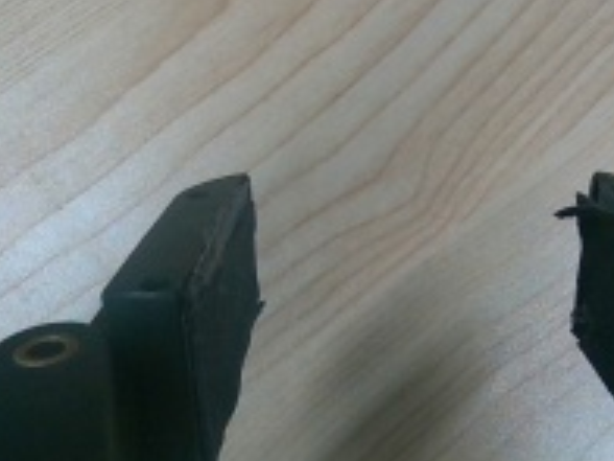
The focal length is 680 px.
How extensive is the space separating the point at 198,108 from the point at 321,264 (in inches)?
1.73

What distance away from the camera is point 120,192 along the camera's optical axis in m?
0.145

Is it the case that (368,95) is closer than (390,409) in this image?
No

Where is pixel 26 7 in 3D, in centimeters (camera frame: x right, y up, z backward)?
(-6.3, 5.0, -16.0)

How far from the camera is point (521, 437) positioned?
125 mm

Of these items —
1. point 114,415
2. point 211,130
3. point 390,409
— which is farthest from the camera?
point 211,130

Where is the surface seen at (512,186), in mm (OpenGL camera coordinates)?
(44, 9, -141)

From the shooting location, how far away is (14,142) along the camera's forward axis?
0.492ft

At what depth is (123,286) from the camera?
0.262ft

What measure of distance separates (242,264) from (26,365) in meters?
0.036

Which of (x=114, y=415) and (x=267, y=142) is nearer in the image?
(x=114, y=415)

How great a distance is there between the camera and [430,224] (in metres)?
0.139

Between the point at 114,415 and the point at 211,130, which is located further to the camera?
the point at 211,130

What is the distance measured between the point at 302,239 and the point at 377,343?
0.085 ft

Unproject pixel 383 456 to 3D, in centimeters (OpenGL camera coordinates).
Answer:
(1.5, -4.2, -12.5)

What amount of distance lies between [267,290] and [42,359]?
0.210ft

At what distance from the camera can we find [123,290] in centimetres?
7.9

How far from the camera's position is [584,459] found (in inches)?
4.83

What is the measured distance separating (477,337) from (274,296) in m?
0.041

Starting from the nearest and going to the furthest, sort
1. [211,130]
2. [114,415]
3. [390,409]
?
[114,415]
[390,409]
[211,130]

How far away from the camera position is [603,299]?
92 mm

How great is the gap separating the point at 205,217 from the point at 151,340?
0.074ft

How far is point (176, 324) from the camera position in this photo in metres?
0.078
